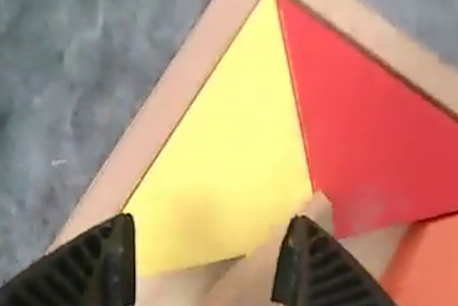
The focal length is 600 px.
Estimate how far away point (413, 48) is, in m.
0.17
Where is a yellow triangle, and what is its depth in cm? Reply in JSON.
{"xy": [229, 178], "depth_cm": 16.4}
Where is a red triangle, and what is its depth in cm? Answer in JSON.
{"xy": [393, 161], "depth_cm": 17.2}
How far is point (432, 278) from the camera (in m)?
0.17
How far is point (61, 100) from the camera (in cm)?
16.4
